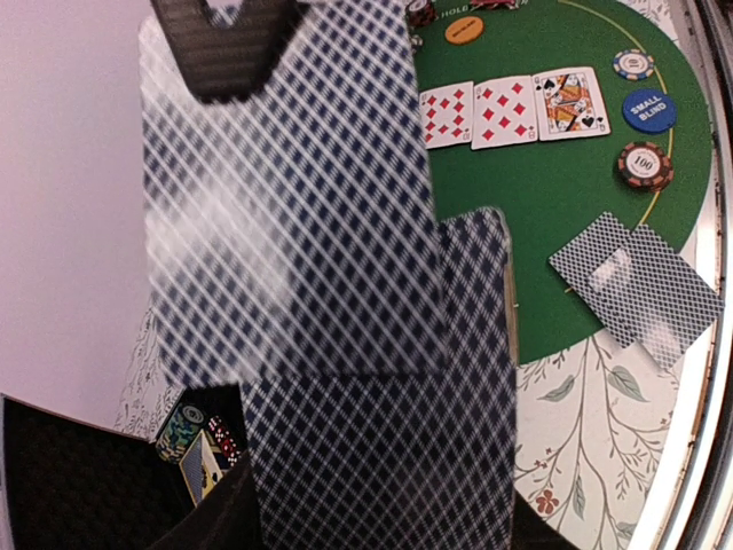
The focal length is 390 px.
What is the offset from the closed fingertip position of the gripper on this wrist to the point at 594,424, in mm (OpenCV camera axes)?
(149, 48, 115)

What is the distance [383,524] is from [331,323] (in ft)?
0.13

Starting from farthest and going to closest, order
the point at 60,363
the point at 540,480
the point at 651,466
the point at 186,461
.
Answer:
the point at 60,363 > the point at 186,461 > the point at 540,480 > the point at 651,466

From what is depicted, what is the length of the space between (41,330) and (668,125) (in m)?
0.80

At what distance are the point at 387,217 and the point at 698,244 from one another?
26.5 cm

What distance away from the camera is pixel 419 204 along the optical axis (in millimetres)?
62

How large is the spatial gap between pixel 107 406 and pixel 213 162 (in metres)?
0.69

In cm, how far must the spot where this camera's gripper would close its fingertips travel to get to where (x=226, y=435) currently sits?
32.8

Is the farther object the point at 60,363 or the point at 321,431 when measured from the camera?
the point at 60,363

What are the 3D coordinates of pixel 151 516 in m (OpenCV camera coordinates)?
(-0.224, 0.260, 0.314)

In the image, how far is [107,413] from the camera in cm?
54.7

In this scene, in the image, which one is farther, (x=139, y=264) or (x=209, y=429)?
(x=139, y=264)

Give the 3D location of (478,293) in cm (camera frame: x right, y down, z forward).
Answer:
(1.9, 0.4, 6.3)

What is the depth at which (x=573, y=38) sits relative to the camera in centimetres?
30.7

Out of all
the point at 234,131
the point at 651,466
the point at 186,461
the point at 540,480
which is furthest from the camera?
the point at 186,461

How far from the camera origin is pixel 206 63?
0.193 feet

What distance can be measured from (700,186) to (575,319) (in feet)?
0.46

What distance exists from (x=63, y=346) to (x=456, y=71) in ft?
2.21

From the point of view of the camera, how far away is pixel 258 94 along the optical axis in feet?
0.20

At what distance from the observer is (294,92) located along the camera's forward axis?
6.0 cm

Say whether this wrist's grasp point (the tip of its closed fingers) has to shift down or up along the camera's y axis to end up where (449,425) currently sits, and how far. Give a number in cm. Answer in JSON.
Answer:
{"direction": "up", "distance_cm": 2.6}

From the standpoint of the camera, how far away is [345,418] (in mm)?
66

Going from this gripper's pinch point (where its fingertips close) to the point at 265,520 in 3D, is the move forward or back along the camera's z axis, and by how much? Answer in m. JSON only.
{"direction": "back", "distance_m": 0.026}

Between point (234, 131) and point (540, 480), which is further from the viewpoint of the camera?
point (540, 480)

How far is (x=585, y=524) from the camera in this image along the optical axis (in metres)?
0.19

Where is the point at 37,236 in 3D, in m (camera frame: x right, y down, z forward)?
(-0.483, -0.049, 0.438)

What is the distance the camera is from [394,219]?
62 millimetres
